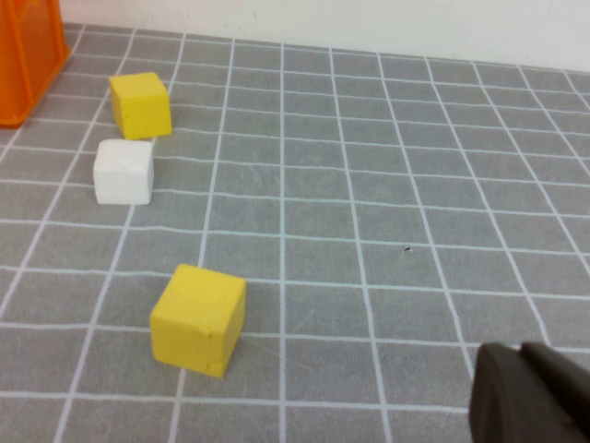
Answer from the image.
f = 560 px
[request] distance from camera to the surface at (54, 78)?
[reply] Maybe 47.1 centimeters.
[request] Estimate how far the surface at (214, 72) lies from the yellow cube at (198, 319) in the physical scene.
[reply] My estimate is 32.1 centimeters.
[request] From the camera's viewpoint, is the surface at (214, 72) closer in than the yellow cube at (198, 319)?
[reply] No
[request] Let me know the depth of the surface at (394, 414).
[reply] Depth: 26.4 centimeters.
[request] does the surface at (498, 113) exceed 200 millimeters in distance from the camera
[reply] Yes
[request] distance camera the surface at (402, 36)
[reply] 57.8 centimeters or so.
